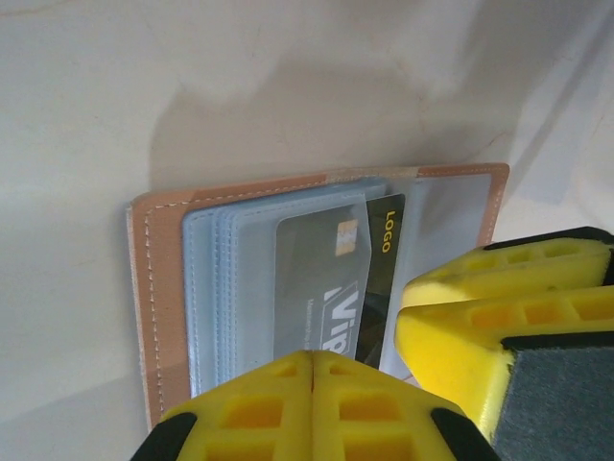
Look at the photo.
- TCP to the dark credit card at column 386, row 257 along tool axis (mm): 53
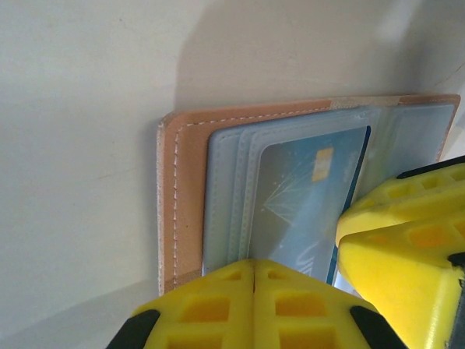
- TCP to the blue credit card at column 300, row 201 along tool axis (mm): 18
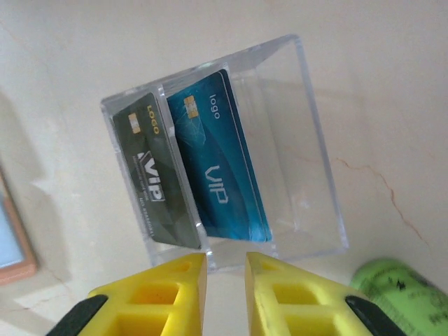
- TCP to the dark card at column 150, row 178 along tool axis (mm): 71
